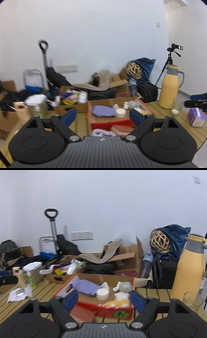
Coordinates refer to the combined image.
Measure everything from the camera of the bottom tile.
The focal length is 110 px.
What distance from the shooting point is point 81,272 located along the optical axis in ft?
2.307

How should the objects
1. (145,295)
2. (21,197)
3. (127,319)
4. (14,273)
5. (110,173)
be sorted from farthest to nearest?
(21,197) → (110,173) → (14,273) → (145,295) → (127,319)

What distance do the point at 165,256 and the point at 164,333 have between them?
91.5 centimetres

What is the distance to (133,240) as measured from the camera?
3.380ft

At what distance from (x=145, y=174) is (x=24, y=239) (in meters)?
1.742

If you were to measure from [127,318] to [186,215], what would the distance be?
1082 millimetres

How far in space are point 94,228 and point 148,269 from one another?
69.0cm

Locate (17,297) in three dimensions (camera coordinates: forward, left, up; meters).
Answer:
(0.493, 0.521, -0.243)

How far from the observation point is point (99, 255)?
112.0 centimetres

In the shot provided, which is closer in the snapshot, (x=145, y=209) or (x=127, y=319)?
(x=127, y=319)

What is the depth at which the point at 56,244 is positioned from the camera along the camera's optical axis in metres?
1.022

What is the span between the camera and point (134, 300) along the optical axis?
110 millimetres

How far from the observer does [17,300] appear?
1.532ft

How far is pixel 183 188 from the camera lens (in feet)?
2.513

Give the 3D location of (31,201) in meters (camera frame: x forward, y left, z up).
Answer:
(1.173, 0.960, 0.743)

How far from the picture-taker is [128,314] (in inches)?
13.57
